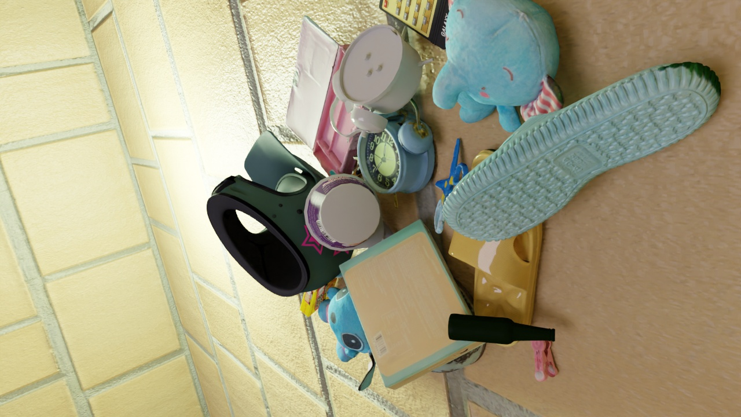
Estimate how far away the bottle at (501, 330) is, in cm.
63.6
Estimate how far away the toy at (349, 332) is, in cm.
99.1
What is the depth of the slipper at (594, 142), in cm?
50.2
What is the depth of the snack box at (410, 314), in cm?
73.7
